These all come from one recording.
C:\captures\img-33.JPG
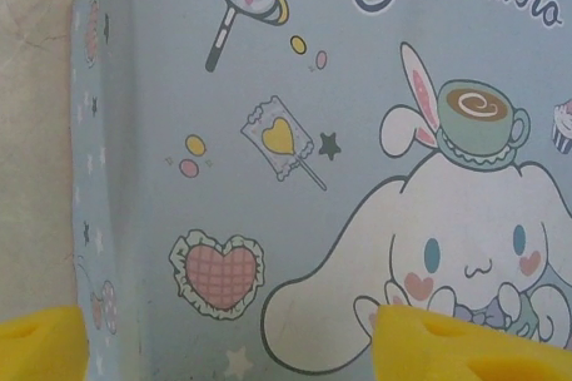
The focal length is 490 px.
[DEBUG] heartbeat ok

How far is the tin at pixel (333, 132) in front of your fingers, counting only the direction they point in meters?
Close to 0.027 m.

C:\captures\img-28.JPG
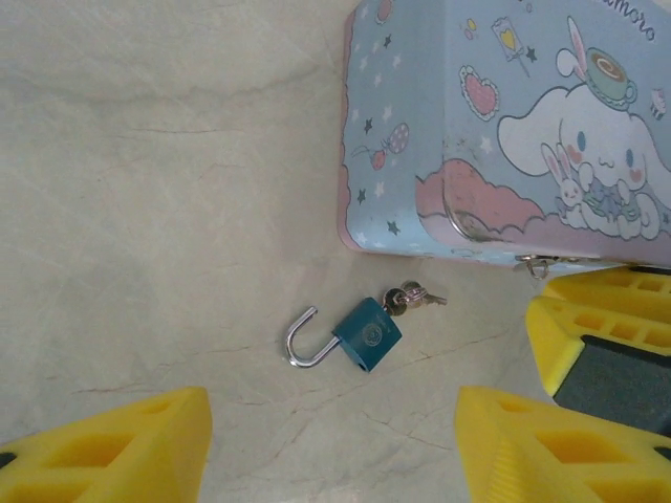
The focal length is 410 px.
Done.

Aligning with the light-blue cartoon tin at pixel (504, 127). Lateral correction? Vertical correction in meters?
Correction is 0.061 m right and 0.049 m up.

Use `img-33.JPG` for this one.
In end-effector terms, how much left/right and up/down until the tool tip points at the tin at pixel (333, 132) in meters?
0.022 m right and 0.029 m up.

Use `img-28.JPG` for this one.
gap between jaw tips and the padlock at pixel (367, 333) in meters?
Close to 0.093 m.

